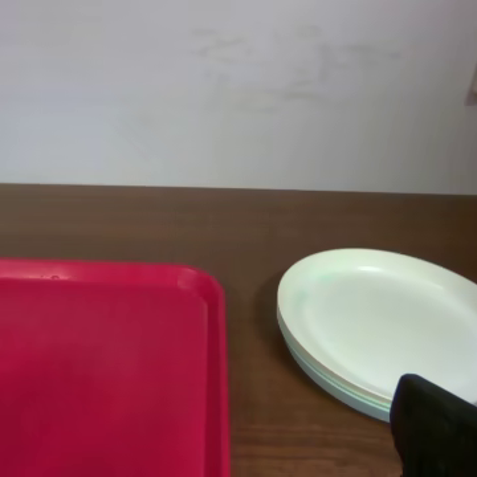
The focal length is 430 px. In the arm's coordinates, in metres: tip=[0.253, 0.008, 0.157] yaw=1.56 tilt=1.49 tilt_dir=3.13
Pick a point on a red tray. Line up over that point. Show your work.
Red tray: pixel (89, 339)
Going straight down, the gripper lands: below the image
Offset right in the image ≈ -0.077 m
Offset up in the image ≈ 0.195 m
Image right, in the arm's axes = (cos(yaw), sin(yaw)) = (cos(1.56), sin(1.56)) = (0.011, 1.000)
Image up, in the arm's axes = (-sin(yaw), cos(yaw)) = (-1.000, 0.011)
Move = offset right × image right + offset up × image up = -0.077 × (0.011, 1.000) + 0.195 × (-1.000, 0.011) = (-0.196, -0.075) m
Target = tip + move = (0.253, 0.008) + (-0.196, -0.075) = (0.057, -0.067) m
Distance to move = √((-0.196)² + (-0.075)²) = 0.210 m
Lined up already (within 0.02 m)? 0.210 ≥ 0.02, so no
